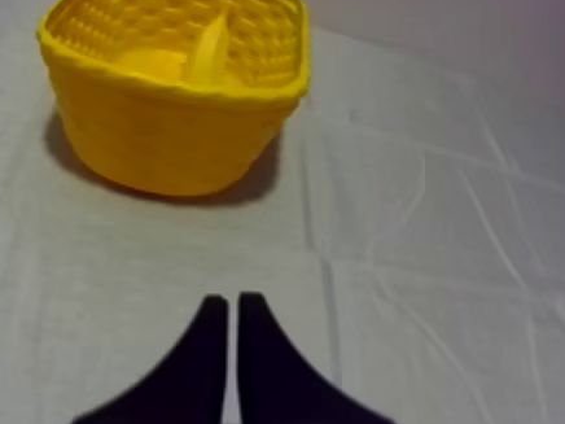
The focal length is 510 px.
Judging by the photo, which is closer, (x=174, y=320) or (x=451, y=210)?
(x=174, y=320)

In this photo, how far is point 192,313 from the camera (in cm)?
29.4

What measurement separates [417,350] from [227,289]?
13.6cm

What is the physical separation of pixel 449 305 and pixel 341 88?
0.268 m

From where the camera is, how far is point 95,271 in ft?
0.960

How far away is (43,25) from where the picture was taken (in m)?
0.278

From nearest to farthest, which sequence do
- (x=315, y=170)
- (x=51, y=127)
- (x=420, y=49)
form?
(x=51, y=127), (x=315, y=170), (x=420, y=49)

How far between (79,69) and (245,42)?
0.216m

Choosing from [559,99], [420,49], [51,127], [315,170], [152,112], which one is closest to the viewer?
[152,112]

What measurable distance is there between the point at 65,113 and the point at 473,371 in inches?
13.12

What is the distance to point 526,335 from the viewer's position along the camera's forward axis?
14.50 inches

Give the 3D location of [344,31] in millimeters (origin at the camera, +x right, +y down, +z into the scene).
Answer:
(81, -231, 616)

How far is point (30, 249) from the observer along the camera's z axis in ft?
0.940

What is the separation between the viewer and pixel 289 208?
381 millimetres

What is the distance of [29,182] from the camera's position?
321 millimetres

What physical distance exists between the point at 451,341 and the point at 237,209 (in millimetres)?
183

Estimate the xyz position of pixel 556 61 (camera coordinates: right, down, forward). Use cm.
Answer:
(41.4, -22.5, 65.2)

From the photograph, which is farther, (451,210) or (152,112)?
(451,210)

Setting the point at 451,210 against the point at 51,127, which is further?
the point at 451,210

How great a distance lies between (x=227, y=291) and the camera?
31.4cm

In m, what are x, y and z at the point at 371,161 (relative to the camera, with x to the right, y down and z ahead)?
(0.081, -0.046, 0.456)

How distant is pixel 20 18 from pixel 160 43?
0.543 feet

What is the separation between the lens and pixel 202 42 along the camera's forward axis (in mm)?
407
